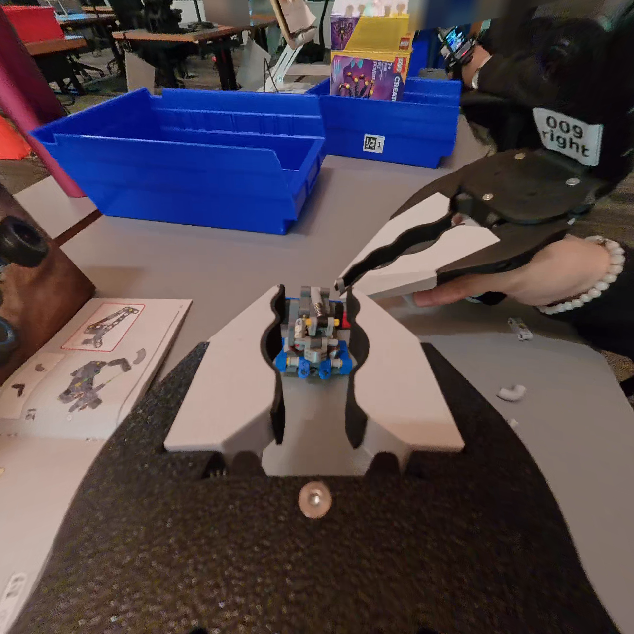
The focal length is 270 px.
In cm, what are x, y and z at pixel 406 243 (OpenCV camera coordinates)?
(6.6, -5.4, 19.5)

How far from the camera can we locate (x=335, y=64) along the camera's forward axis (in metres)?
0.48

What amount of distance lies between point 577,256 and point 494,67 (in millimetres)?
904

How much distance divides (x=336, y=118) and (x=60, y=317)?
0.55m

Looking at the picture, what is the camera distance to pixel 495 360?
0.734 ft

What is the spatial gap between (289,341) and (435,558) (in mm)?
162

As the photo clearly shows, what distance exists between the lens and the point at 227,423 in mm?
68

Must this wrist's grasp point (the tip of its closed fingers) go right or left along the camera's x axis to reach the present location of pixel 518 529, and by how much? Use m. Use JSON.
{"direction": "right", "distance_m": 0.038}

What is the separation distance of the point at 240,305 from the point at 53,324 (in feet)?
0.52

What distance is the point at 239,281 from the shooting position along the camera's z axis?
0.944 feet

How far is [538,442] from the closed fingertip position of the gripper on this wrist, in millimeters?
185

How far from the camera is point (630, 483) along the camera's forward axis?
0.548ft

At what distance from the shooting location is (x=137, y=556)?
0.04 metres

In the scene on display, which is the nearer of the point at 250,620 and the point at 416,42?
the point at 250,620

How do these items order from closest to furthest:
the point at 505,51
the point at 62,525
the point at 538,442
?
1. the point at 62,525
2. the point at 538,442
3. the point at 505,51

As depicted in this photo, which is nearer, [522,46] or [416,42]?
[522,46]

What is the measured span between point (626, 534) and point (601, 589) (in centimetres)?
3.7

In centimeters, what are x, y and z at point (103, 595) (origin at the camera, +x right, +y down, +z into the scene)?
(-3.1, 4.1, 3.9)

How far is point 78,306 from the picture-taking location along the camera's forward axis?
25.5 cm

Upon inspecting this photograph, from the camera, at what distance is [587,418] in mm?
193

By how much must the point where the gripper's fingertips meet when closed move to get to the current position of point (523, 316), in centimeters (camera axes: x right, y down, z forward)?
(19.7, 1.4, 10.1)

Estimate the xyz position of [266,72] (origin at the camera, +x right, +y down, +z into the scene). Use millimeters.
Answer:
(-505, -2455, 2667)

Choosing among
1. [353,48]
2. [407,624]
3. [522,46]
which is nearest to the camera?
[407,624]

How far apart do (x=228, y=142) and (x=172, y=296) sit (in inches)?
12.53

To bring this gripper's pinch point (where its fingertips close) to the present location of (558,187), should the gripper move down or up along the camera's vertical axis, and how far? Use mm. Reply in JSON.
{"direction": "up", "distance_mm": 62}

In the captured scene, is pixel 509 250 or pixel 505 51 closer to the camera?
pixel 509 250

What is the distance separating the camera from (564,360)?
223 mm
